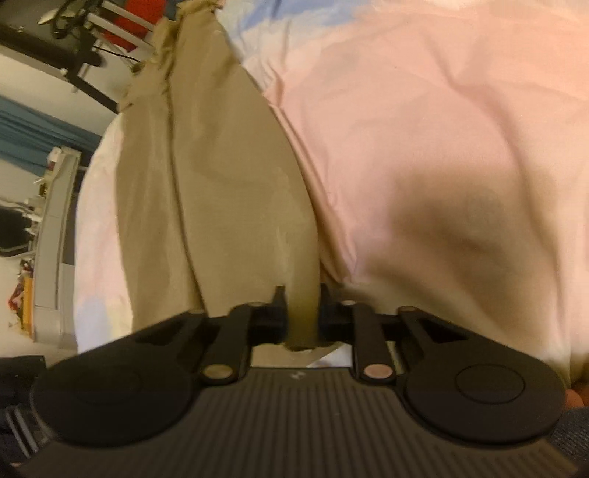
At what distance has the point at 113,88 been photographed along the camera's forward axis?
135.2cm

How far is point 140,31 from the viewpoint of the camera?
758 millimetres

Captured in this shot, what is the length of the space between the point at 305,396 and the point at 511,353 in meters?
0.058

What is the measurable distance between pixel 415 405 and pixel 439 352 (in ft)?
0.064

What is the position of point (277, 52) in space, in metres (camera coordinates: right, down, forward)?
(-0.023, -0.187, 0.241)

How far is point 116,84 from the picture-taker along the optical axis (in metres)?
1.340

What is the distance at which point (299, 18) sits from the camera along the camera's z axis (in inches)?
9.34

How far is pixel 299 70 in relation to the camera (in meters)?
0.218

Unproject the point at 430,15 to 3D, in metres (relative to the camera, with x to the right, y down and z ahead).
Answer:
(0.105, -0.173, 0.148)

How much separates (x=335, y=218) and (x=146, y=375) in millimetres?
137

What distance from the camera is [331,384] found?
55mm

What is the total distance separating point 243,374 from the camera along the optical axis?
5.8 cm

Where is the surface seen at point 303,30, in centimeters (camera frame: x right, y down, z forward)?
(0.4, -20.9, 22.9)

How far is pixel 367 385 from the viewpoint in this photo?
5.3cm

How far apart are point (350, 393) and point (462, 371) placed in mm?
29

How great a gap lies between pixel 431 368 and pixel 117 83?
2.072 m

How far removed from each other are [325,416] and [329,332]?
4.6 centimetres

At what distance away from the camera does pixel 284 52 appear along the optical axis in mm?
236
